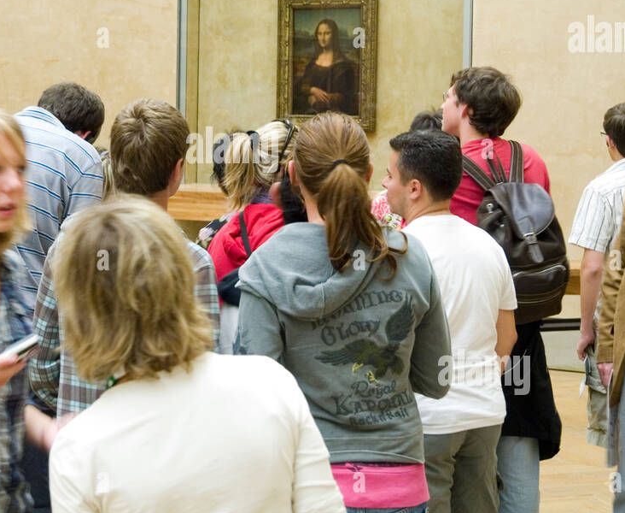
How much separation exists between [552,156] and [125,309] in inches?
342

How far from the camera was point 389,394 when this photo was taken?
291 centimetres

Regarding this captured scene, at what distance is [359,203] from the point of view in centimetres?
288

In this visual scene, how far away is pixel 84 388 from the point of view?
2622 millimetres

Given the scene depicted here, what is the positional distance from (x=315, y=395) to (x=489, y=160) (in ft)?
5.90

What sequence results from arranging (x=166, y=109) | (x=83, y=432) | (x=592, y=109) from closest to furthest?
1. (x=83, y=432)
2. (x=166, y=109)
3. (x=592, y=109)

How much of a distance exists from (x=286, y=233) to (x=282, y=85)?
882 cm

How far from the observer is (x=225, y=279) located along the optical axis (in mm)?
3584

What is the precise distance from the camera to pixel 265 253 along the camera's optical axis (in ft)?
9.53

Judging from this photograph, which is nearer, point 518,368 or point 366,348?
point 366,348

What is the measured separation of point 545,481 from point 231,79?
633 cm

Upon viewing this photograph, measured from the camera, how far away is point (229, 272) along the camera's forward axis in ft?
12.3

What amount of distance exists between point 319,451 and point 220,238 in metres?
1.81

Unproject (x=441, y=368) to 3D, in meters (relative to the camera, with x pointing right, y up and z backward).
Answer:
(0.35, -0.30, -3.07)

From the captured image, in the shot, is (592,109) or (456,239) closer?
(456,239)

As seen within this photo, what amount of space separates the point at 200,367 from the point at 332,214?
0.98 metres

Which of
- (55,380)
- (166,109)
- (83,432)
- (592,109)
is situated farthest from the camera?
(592,109)

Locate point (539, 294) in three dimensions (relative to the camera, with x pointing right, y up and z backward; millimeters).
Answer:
(842, -139, -4221)

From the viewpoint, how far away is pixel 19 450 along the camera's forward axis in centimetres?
245

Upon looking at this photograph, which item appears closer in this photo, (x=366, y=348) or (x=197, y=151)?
(x=366, y=348)

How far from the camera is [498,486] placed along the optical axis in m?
4.30

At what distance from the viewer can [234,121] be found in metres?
11.7

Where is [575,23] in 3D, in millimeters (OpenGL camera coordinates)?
(2364, 2094, -10051)
